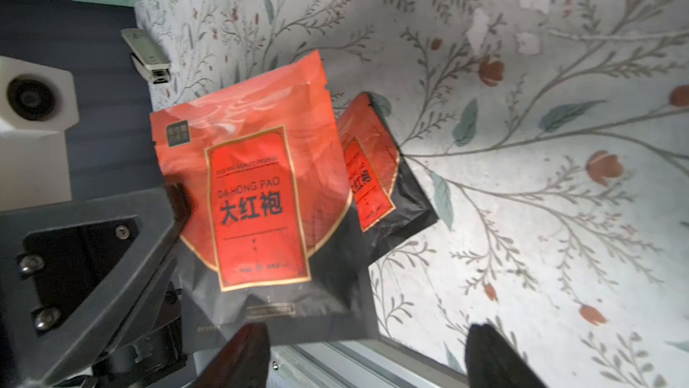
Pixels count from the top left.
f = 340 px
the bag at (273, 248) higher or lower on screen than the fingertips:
Higher
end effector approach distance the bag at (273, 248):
2.7 centimeters
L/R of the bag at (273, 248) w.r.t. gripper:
Left
